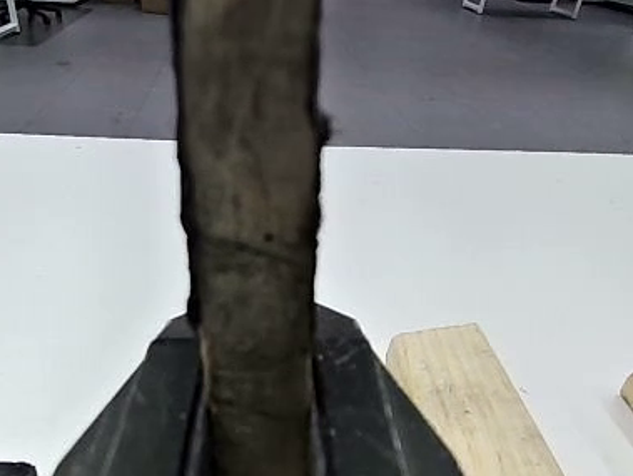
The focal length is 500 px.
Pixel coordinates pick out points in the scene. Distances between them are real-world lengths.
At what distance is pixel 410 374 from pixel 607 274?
0.495 feet

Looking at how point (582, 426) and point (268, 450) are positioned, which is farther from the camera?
point (582, 426)

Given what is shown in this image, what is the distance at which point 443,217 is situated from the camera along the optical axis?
283mm

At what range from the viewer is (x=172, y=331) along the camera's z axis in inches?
2.81

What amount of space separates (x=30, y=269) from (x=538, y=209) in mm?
267

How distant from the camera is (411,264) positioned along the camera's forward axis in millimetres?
243

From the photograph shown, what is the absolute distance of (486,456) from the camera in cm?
13.0

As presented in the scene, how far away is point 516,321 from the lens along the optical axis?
0.710ft

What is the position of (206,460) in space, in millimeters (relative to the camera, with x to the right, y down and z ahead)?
(-13, 27, 57)

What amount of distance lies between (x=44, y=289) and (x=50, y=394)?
0.059 meters

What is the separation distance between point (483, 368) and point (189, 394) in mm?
119

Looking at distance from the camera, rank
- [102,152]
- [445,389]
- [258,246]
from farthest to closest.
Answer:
[102,152] > [445,389] > [258,246]

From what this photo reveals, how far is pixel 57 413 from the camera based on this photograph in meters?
0.152

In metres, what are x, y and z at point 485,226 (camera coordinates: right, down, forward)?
(0.090, -0.005, 0.281)

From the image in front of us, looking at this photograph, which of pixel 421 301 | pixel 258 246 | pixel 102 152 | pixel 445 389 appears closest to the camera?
pixel 258 246

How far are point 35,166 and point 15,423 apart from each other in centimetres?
18.4

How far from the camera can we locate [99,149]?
0.310 meters

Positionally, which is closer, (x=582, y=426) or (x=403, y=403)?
(x=403, y=403)

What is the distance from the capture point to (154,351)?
0.067 metres

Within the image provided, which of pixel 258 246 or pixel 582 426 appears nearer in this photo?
pixel 258 246

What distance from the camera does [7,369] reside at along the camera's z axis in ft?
0.538

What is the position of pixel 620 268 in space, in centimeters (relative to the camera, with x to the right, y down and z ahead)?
(14.8, 1.6, 26.1)
